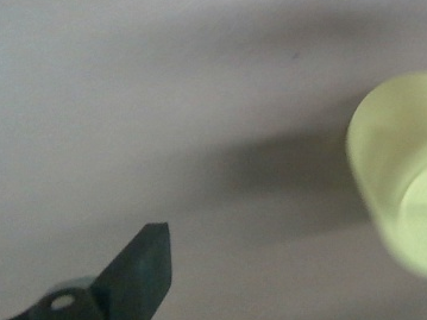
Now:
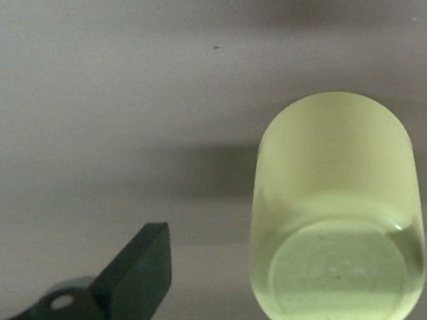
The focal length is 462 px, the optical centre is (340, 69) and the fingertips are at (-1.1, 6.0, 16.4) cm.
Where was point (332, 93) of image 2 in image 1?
[403, 76]
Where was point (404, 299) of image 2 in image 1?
out of view
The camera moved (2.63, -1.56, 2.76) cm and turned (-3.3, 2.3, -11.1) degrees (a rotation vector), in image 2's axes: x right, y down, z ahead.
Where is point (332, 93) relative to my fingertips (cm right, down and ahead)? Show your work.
Match in image 1: (403, 76)
Lens distortion: small
Without the rotation = (403, 76) rotated by (3.3, -2.3, 11.1) degrees = (384, 60)
Shift in x = 384 - 332 = 52 px
Pixels from centre = 384 - 340 = 44 px
Depth = (focal length · move right - pixels from centre · move ahead) / shift = (462 · 2.63 - 44 · 2.76) / 52 = (1215.06 - 121.44) / 52 = 1093.62 / 52 = 21.0 cm
Right of the camera = (x - centre x) · depth / focal length = (332 - 340) · 21.0 / 462 = -0.4 cm
Down from the camera = (y - centre y) · depth / focal length = (93 - 69) · 21.0 / 462 = 1.1 cm
From the fingertips = (right, down, depth) - fingertips = (-0.4, 1.1, 21.0) - (-1.1, 6.0, 16.4) = (0.7, -4.9, 4.6) cm
Between the fingers? no
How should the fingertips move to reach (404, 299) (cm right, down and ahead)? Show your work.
Match in image 1: out of view, so can't triangulate
Estimated depth ≈ 14.5 cm
Right of the camera = (x - centre x) · depth / focal length = (404 - 340) · 14.5 / 462 = 2.0 cm
Down from the camera = (y - centre y) · depth / focal length = (299 - 69) · 14.5 / 462 = 7.2 cm
From the fingertips = (right, down, depth) - fingertips = (2.0, 7.2, 14.5) - (-1.1, 6.0, 16.4) = (3.1, 1.2, -1.9) cm
Between the fingers? maybe
